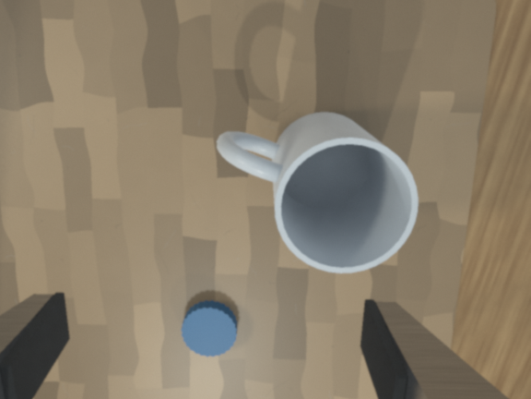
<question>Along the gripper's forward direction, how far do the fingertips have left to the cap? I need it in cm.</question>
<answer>about 20.7 cm</answer>
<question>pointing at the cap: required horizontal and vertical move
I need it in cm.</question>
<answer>2.2 cm to the left, 13.5 cm down</answer>
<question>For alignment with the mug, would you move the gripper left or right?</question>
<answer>right</answer>
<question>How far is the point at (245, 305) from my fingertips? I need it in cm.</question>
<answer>about 25.0 cm</answer>
